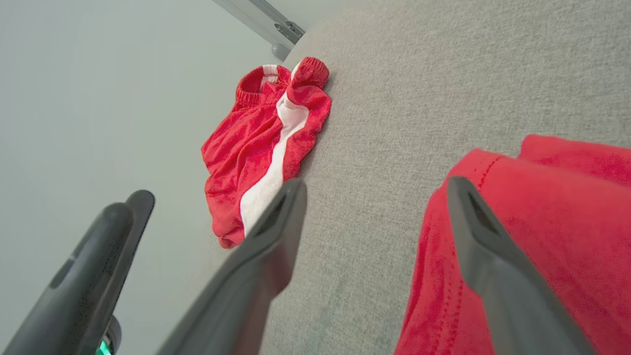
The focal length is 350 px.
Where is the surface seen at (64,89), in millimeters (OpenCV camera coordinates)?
(-549, -194, 826)

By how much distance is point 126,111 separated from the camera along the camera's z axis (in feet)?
2.879

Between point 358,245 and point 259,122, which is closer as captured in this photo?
point 358,245

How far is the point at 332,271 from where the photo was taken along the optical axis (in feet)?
0.819

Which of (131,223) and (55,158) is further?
(55,158)

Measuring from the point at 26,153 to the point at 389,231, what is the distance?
0.862 metres

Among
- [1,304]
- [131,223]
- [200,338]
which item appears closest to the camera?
[200,338]

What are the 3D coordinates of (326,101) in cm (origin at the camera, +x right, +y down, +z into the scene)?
(1.1, -7.7, 35.3)

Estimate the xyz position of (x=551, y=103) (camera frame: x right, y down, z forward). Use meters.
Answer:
(0.123, -0.038, 0.168)

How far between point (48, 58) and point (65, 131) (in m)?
0.161

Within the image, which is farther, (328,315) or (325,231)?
(325,231)

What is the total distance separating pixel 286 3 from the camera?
0.999 meters

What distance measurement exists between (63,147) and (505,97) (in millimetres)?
913

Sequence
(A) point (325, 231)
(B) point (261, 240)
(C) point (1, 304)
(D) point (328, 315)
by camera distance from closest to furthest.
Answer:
1. (B) point (261, 240)
2. (D) point (328, 315)
3. (A) point (325, 231)
4. (C) point (1, 304)

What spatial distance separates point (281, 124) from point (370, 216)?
0.555ft

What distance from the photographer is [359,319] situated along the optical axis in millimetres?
216

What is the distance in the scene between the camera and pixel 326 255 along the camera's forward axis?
261 mm

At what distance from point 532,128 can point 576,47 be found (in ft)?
0.173

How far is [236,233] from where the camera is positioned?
0.368 metres

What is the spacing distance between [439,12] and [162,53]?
0.794 meters

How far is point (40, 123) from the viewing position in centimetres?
80.2

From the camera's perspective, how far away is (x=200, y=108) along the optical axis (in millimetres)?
915

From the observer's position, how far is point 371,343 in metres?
0.203
